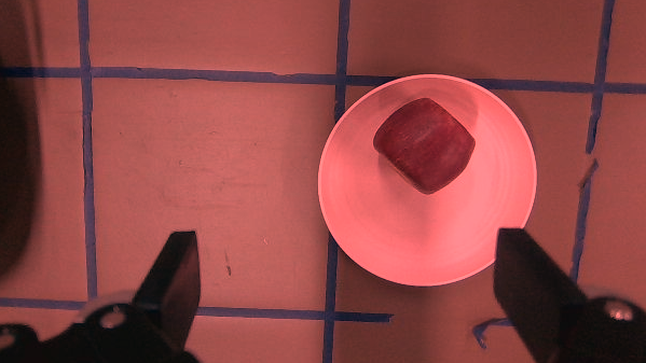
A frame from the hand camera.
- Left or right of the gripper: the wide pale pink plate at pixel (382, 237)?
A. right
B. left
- A
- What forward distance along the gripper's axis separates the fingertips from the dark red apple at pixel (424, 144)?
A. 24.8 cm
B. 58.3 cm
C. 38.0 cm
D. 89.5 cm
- A
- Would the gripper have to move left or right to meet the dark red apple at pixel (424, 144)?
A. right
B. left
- A
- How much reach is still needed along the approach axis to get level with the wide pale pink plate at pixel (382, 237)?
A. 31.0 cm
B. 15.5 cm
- A
